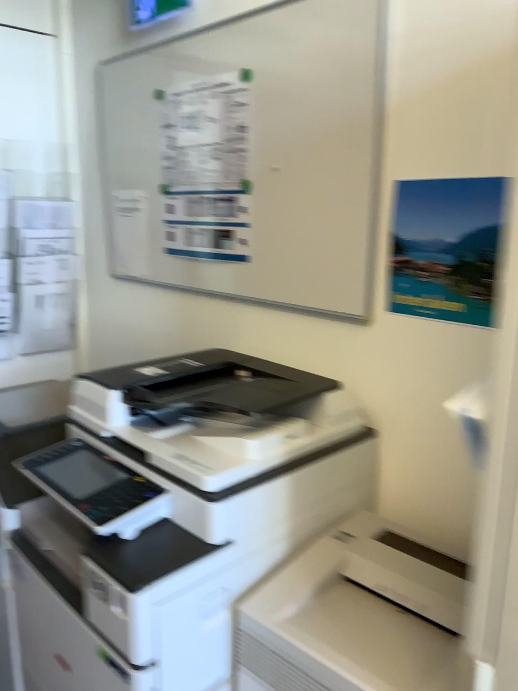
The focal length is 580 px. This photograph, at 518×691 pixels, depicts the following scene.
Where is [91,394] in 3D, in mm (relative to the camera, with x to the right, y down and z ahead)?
(-444, 150, 1544)

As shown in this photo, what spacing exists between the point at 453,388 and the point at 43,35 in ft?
6.36

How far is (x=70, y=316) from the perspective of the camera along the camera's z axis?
2.34 metres

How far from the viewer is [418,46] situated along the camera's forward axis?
45.9 inches

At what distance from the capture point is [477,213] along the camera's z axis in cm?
105

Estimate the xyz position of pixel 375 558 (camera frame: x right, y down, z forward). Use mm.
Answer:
(225, 424, 1111)

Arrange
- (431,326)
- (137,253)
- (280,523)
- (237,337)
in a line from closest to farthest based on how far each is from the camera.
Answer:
(280,523) < (431,326) < (237,337) < (137,253)

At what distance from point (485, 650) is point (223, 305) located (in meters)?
1.18

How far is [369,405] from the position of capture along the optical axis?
54.9 inches

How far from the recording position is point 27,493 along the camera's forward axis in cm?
157

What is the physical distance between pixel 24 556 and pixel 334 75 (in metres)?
1.30

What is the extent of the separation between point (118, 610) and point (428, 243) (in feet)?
3.06

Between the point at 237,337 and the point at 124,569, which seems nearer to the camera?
the point at 124,569

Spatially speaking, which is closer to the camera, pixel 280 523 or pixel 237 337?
pixel 280 523

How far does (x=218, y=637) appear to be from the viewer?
108 centimetres

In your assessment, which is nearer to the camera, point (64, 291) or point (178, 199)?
point (178, 199)

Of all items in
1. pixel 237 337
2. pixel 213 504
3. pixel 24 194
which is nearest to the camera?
pixel 213 504

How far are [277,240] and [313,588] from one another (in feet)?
2.84

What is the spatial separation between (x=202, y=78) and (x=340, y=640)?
1.52 m

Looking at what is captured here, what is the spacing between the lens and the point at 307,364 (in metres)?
1.56

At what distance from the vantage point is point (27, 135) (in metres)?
2.19

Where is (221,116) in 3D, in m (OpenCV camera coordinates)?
(-0.10, -0.61, 1.59)

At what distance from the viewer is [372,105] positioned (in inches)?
50.2
